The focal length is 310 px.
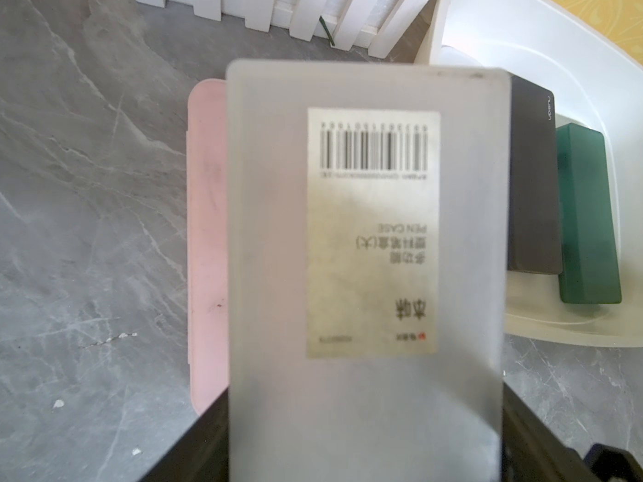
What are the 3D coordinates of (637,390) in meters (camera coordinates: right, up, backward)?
(0.405, -0.180, -0.353)

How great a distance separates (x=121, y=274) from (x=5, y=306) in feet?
0.174

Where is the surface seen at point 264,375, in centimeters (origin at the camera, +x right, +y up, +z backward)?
(-1.2, -2.9, -7.5)

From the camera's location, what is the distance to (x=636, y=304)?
1.034 ft

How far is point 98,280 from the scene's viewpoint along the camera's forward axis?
0.697 ft

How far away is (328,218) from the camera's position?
0.235 ft

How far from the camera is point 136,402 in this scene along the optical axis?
213 millimetres

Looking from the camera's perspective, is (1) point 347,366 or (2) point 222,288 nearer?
(1) point 347,366

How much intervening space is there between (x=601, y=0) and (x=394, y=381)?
0.552 metres

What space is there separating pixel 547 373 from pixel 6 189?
0.467 meters

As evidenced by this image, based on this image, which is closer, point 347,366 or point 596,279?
point 347,366

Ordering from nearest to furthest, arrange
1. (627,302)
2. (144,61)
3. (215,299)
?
(215,299)
(144,61)
(627,302)

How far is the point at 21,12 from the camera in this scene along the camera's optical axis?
8.30 inches

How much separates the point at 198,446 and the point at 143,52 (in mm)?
246

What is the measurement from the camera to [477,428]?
0.077 meters

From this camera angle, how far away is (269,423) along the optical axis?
0.076 meters

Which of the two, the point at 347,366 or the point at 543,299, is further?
the point at 543,299

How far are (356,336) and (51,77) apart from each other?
252 mm

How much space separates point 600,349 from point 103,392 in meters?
0.485

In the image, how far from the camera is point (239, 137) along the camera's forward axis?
70mm

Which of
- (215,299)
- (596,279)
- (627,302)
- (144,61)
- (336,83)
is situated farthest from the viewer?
(627,302)

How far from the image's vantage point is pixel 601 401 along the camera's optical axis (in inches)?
13.07

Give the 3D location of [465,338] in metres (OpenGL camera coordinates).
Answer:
(0.036, -0.023, -0.074)
